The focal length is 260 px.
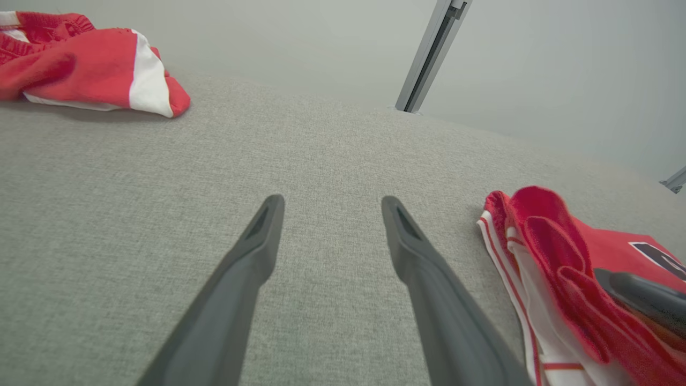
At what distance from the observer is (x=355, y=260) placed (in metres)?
0.184

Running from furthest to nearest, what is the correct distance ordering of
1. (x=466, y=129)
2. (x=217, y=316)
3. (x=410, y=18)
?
(x=410, y=18) → (x=466, y=129) → (x=217, y=316)

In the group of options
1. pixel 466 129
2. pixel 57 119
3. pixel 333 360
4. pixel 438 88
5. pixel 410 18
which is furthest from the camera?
pixel 438 88

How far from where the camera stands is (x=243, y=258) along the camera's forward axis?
0.256ft

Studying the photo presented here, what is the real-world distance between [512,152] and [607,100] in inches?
23.77

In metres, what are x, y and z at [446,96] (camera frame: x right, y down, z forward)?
(0.278, -0.238, 0.696)

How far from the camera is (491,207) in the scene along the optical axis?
0.225 metres

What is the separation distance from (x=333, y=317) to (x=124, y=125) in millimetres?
250

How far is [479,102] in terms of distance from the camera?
27.69 inches

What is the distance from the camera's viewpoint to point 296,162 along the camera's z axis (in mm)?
245

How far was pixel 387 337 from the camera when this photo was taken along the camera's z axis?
6.07 inches

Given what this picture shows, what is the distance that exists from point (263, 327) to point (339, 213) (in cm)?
9.7

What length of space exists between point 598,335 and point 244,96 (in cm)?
38.2

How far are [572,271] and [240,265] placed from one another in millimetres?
193

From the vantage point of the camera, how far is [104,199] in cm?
17.6

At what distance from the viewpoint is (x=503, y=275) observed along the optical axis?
0.200 meters

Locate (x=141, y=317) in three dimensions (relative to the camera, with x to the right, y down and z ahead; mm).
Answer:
(-105, 69, 134)

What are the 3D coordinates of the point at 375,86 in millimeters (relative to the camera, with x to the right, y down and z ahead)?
(87, -253, 663)

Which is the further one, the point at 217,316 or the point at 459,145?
the point at 459,145

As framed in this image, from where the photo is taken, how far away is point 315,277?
0.557 feet

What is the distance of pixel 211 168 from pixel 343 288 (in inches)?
5.66

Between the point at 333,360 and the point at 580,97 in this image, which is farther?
the point at 580,97

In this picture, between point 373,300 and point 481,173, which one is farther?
point 481,173
